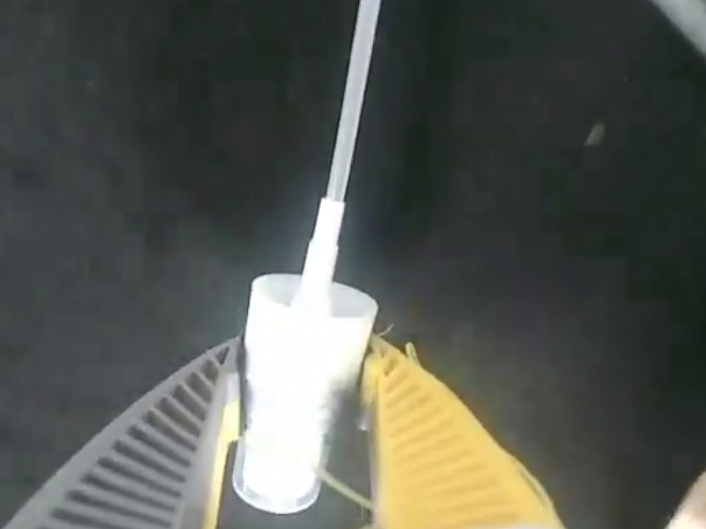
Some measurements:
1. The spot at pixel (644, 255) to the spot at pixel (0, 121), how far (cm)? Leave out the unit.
15.0
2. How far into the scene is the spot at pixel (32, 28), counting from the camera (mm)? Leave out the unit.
132
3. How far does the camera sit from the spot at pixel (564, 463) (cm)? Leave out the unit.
16.8
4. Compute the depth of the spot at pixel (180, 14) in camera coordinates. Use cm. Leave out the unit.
13.0
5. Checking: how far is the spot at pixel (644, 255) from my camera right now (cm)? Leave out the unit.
14.7
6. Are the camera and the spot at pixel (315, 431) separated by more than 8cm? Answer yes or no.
yes
